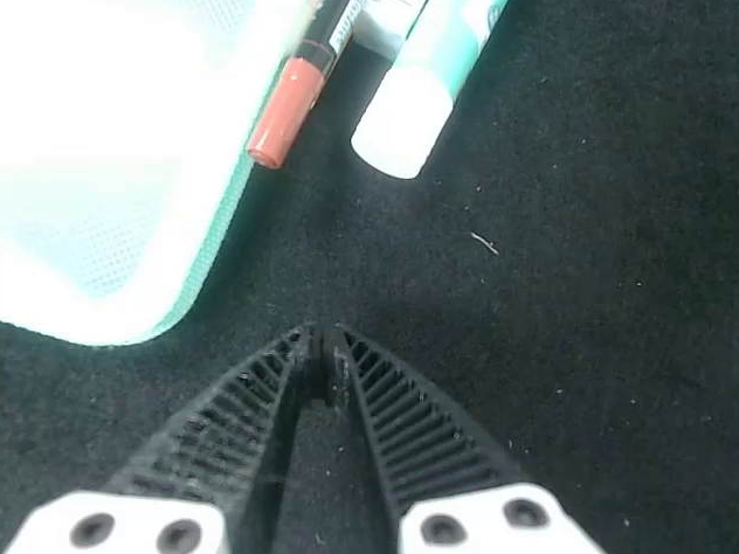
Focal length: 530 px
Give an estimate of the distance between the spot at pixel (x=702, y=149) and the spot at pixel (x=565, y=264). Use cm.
about 5.4 cm
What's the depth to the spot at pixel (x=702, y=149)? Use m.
about 0.158 m
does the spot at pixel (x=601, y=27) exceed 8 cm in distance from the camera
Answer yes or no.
yes
